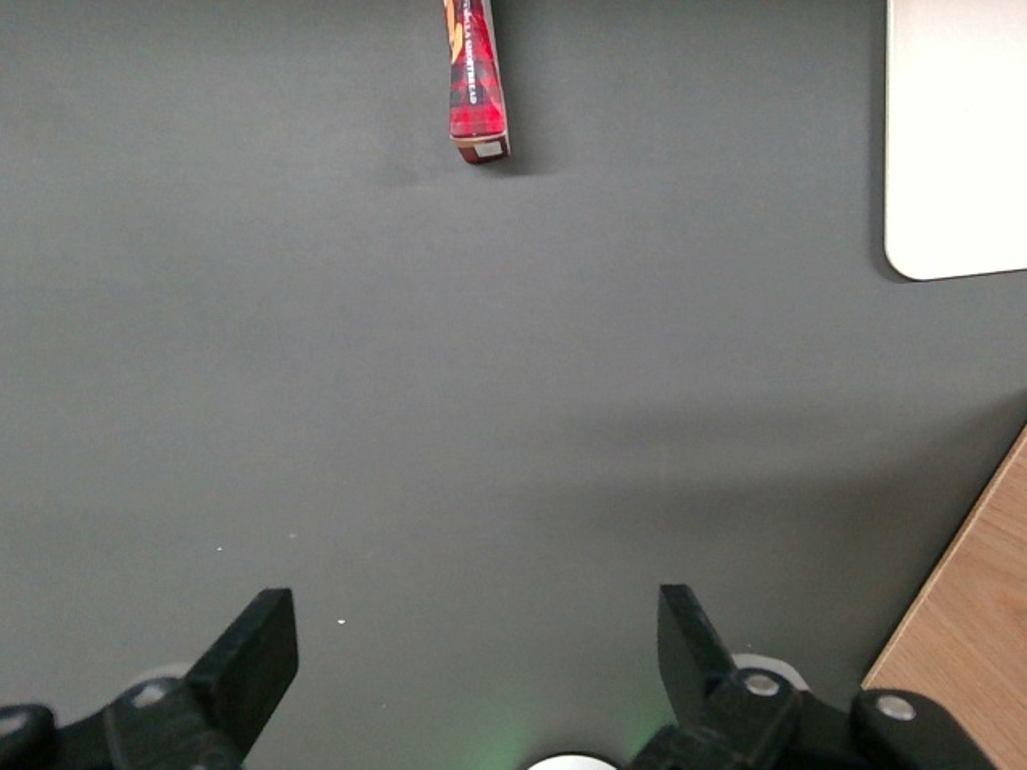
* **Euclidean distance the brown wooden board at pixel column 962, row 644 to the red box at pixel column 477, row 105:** 60.5 cm.
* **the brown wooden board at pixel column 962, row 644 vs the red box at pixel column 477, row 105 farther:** The brown wooden board.
